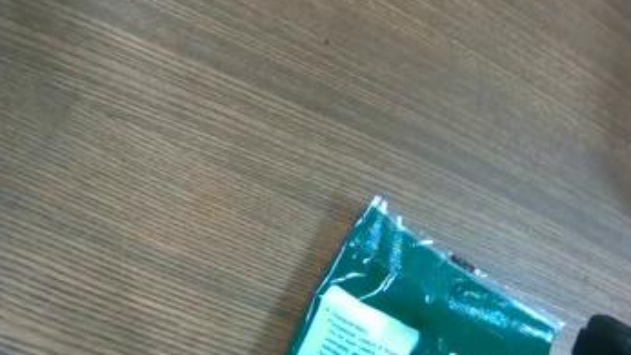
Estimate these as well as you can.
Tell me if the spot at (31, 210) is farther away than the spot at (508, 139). no
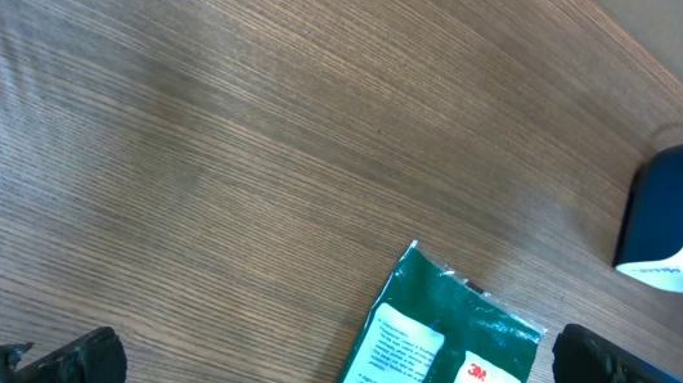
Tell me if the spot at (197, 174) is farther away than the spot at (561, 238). no
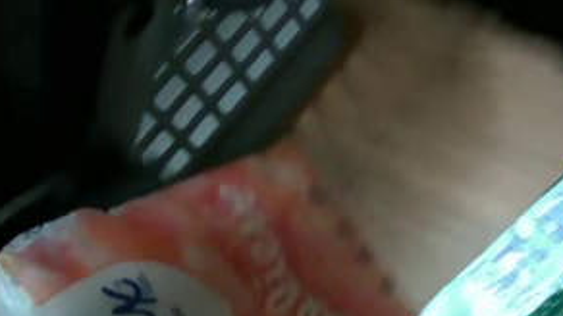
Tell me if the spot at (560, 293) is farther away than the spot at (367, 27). no
